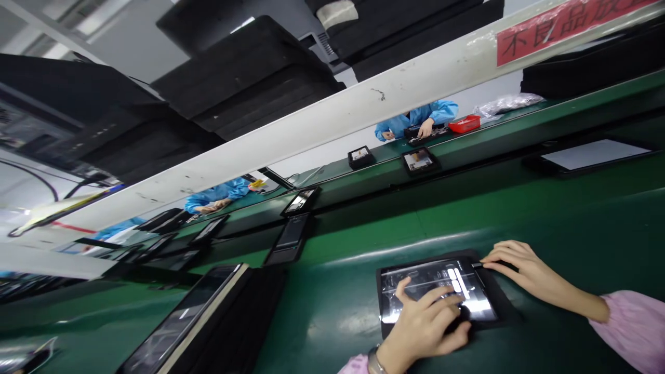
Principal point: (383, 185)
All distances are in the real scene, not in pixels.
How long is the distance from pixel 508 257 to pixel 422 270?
17.1cm

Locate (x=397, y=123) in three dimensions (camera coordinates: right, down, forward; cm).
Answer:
(9.4, -56.9, 112.3)

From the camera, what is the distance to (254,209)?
1198 mm

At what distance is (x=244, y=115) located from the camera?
0.186 meters

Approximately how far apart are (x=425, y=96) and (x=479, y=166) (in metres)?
0.527

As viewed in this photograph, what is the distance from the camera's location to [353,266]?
1.514 feet

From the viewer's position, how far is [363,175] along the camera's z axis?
89.4cm

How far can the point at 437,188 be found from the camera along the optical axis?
57.0 centimetres

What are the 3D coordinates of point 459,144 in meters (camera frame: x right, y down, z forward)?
(0.359, -0.262, 0.769)

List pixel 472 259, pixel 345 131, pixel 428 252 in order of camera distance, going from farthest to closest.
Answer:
pixel 428 252, pixel 472 259, pixel 345 131

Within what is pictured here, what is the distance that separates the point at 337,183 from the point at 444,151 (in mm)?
610

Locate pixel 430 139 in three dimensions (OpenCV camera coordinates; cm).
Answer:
(26.2, -35.3, 92.6)

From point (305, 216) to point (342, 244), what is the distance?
29.1cm

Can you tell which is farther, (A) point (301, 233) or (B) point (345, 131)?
(A) point (301, 233)

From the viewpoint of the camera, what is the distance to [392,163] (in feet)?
2.859

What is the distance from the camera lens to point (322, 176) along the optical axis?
43.15 inches

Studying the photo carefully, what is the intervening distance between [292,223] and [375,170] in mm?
526

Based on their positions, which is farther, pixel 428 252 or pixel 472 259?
pixel 428 252

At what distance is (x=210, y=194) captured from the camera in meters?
1.511

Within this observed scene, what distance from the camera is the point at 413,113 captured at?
1.084 meters

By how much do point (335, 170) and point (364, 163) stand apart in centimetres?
23.5

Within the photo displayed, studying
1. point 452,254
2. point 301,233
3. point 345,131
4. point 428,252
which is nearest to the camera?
point 345,131
